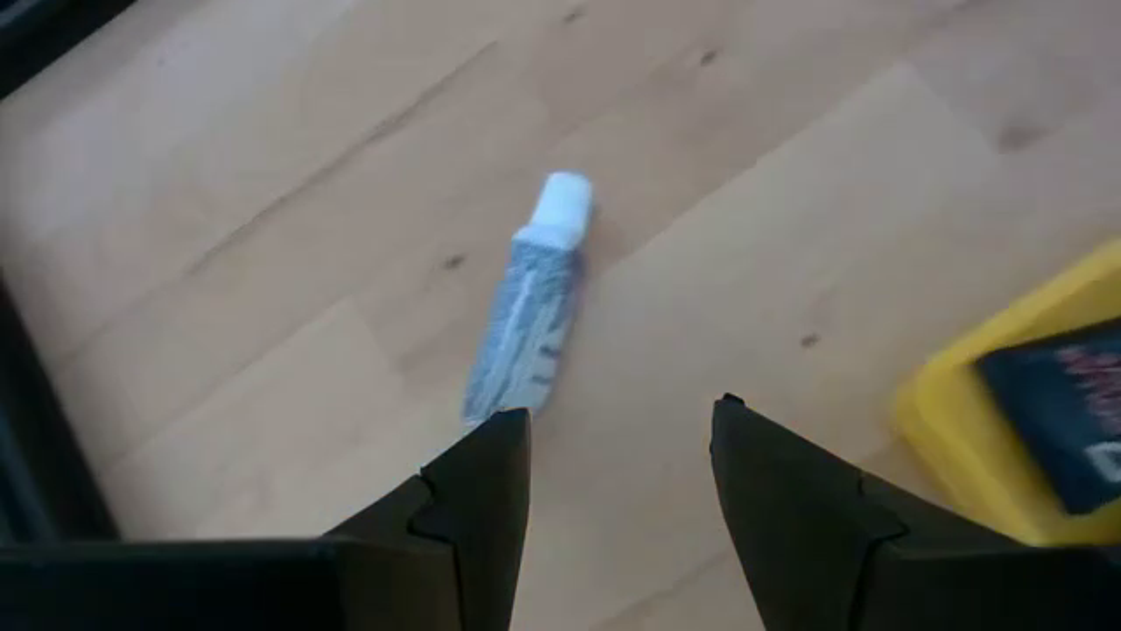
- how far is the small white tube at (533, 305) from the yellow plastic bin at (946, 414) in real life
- about 12.4 centimeters
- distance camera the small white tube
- about 16.6 centimeters
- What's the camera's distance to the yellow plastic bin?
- about 16.3 centimeters
